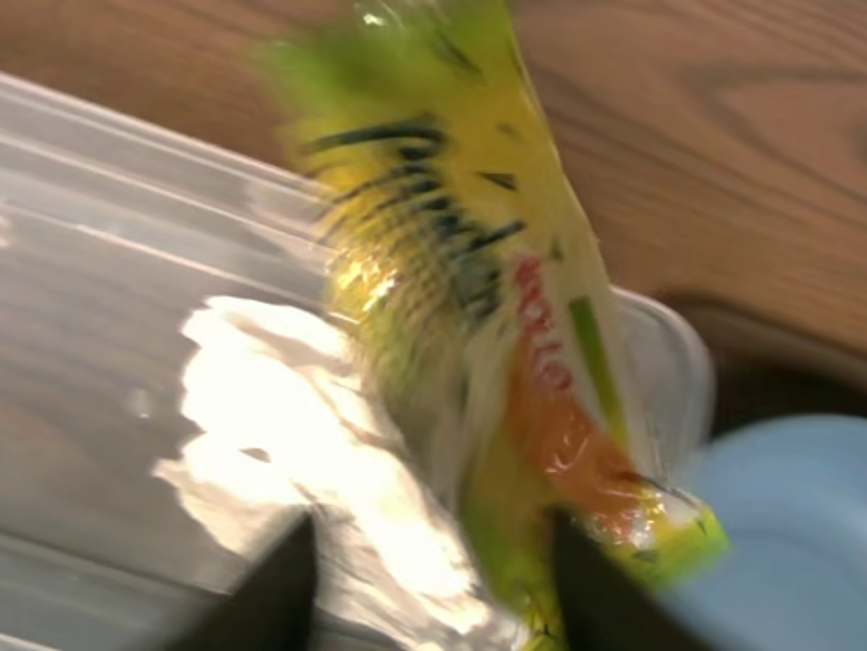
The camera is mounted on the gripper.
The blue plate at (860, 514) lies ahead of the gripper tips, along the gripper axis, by 0.103 m.
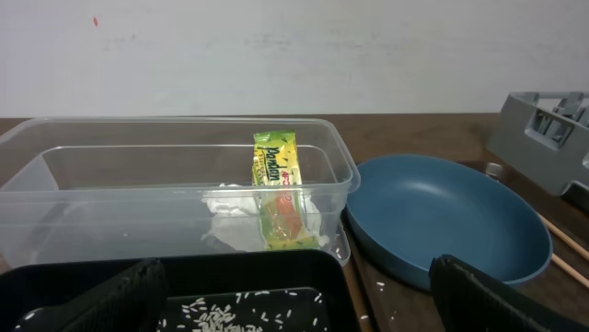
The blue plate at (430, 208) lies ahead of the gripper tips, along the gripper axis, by 0.242 m.
